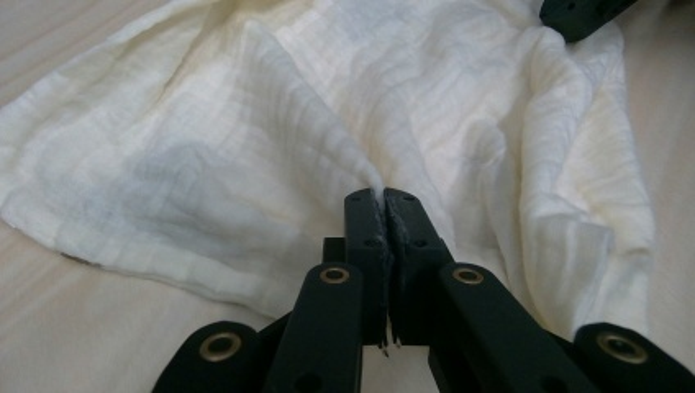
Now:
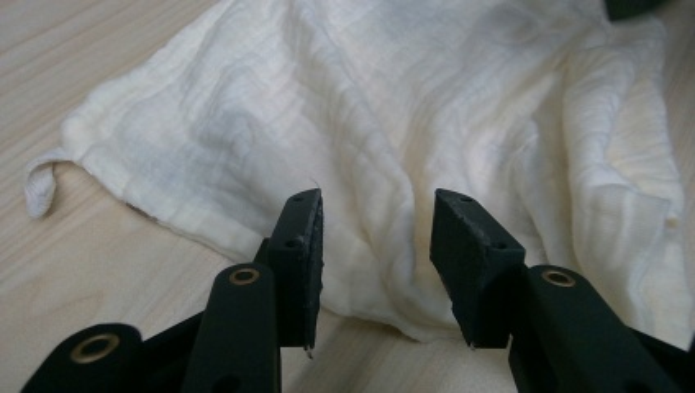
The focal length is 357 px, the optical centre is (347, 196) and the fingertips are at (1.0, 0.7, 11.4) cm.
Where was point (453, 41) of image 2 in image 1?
[414, 40]
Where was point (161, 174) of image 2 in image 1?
[96, 214]
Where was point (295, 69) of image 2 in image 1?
[239, 77]
